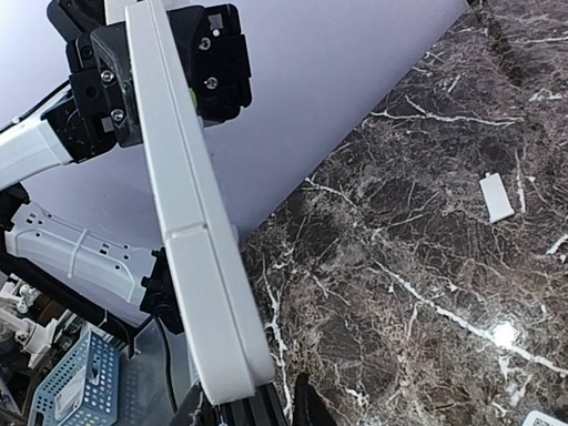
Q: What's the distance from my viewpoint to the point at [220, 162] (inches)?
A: About 25.0 in
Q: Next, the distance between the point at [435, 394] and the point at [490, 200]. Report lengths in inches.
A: About 7.9 in
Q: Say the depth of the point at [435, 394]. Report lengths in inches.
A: About 11.0 in
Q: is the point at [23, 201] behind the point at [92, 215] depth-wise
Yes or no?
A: No
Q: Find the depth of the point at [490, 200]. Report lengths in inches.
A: About 14.0 in
